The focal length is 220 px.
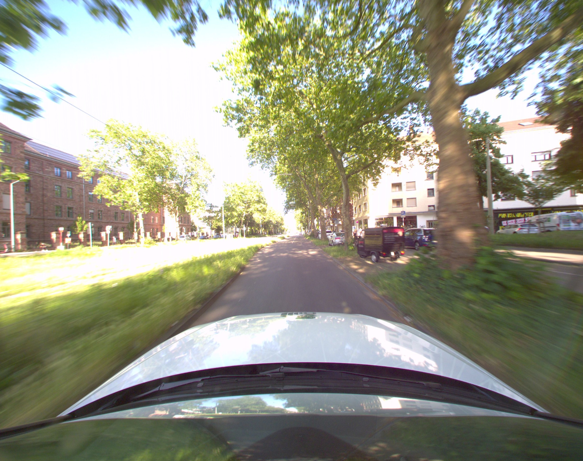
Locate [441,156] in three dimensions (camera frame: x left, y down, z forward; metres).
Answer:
(-3.14, -1.55, 4.69)

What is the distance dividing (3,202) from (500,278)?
50.0 meters

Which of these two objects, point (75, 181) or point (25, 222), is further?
point (75, 181)

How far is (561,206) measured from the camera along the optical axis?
3296cm

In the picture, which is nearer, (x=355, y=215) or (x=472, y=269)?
(x=472, y=269)

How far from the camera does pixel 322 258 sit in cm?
1201

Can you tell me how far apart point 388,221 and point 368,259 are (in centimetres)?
4227

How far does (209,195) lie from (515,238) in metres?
51.6

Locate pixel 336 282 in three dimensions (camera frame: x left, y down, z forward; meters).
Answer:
(-1.20, 1.53, 6.38)

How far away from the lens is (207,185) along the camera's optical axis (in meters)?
52.4

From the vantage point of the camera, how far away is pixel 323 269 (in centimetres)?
855

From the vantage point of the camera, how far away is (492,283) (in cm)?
350

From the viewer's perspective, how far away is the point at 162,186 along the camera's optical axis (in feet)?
129

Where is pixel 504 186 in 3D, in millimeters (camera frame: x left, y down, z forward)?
(-20749, -4225, 21695)

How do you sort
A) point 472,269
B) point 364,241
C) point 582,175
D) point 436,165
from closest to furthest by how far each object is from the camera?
point 472,269 < point 436,165 < point 364,241 < point 582,175

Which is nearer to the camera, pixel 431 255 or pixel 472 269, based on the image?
pixel 472 269

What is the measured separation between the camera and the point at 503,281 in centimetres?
369

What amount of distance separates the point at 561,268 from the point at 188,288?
11.8 metres

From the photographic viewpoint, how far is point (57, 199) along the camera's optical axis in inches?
1620

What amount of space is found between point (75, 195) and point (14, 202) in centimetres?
1511

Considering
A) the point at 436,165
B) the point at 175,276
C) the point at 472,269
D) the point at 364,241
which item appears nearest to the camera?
the point at 472,269

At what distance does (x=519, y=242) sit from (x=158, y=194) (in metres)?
54.6

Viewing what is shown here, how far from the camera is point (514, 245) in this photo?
14.4 meters
